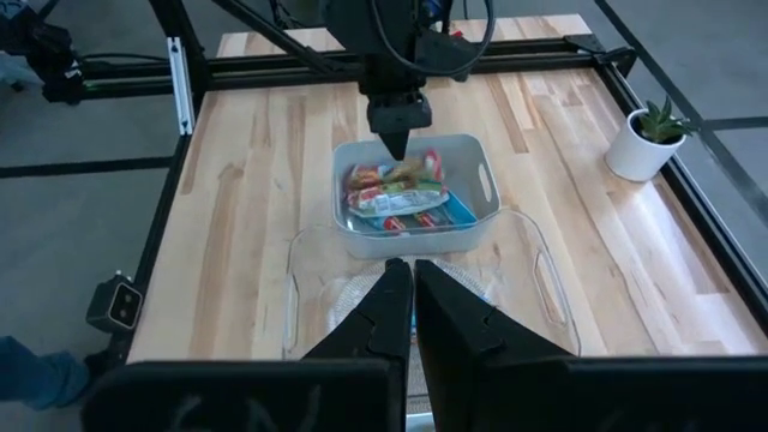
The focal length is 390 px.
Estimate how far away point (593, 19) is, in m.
2.412
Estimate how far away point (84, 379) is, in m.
1.164
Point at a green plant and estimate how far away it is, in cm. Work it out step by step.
Position in the image: (663, 130)
Endpoints: (647, 107), (676, 141)
Apparent span = √((676 - 647)² + (141 - 107)²) = 45 px
True span ≈ 5.9 cm
Depth = focal length · true span / apparent span = 390 · 5.9 / 45 = 51.1 cm
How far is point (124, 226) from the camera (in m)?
1.533
